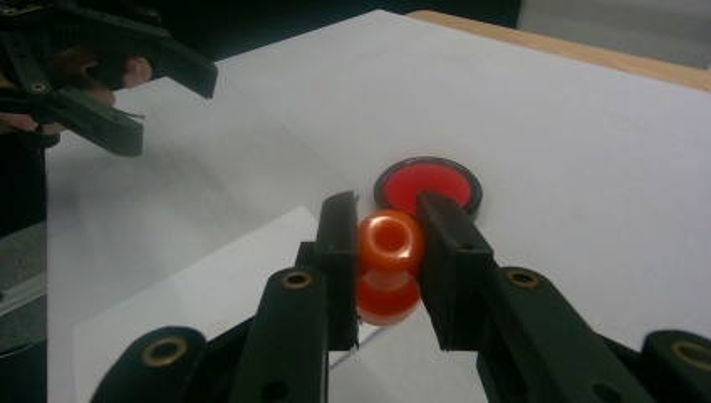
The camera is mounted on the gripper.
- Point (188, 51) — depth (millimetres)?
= 241
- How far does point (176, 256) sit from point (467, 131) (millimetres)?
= 239
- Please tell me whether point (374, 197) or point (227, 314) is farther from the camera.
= point (374, 197)
